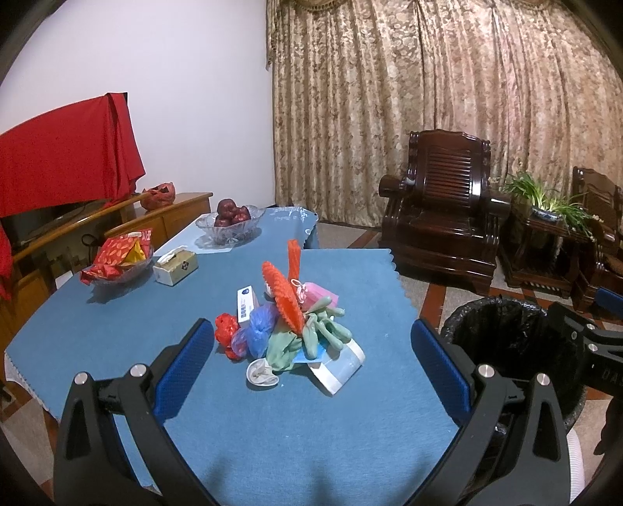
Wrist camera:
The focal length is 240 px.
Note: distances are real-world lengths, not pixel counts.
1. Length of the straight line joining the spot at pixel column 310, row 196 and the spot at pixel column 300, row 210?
approx. 1.44 meters
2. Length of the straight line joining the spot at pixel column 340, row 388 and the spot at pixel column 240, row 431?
approx. 0.15 meters
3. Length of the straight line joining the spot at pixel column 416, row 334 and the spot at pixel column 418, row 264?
approx. 1.45 meters
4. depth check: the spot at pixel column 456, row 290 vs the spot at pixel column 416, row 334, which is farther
the spot at pixel column 456, row 290
